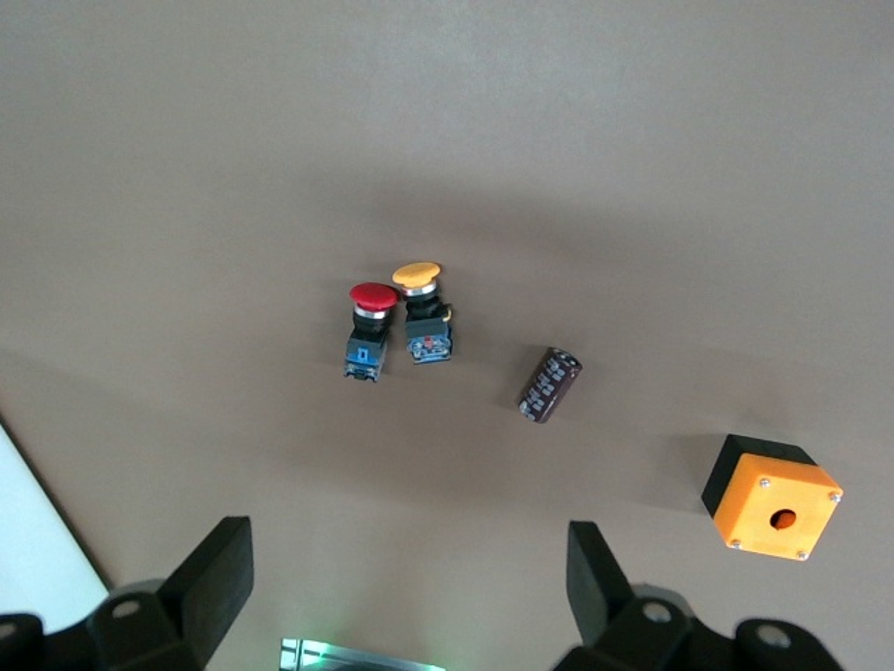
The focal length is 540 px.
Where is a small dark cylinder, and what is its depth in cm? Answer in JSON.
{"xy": [552, 382], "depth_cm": 45.6}
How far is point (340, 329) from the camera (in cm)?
48.0
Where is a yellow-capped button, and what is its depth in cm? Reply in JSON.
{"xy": [421, 312], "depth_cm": 44.1}
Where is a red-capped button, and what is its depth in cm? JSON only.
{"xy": [370, 329], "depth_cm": 44.3}
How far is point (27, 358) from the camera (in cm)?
51.5
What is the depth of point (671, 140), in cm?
40.3
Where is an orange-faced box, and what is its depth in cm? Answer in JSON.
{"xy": [771, 498], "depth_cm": 44.3}
